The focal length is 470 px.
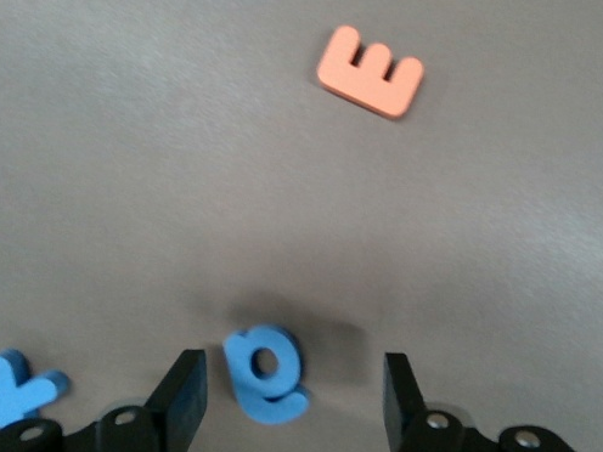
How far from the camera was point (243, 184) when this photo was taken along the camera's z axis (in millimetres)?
164

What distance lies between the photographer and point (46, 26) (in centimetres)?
16.0

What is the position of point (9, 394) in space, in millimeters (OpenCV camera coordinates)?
(-99, 57, 165)

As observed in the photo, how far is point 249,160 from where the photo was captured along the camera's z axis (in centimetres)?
16.3

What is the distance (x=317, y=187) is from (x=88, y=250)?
3.27 inches

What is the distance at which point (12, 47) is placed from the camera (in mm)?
161

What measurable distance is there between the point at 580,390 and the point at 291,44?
6.38 inches

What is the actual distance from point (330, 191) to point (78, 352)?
4.16 inches

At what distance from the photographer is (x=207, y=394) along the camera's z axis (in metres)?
0.170

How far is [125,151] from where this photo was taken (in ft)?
0.537

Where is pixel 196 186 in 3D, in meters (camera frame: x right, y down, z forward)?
(-0.036, -0.014, 0.164)

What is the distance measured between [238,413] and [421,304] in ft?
0.250

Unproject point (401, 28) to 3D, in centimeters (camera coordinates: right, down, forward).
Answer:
(3.5, -6.8, 15.8)

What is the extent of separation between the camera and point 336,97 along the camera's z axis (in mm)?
161

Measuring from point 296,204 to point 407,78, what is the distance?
0.186 feet

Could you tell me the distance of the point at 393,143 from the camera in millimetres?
162

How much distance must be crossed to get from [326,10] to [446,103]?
5.2 cm

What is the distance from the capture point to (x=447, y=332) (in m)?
0.168
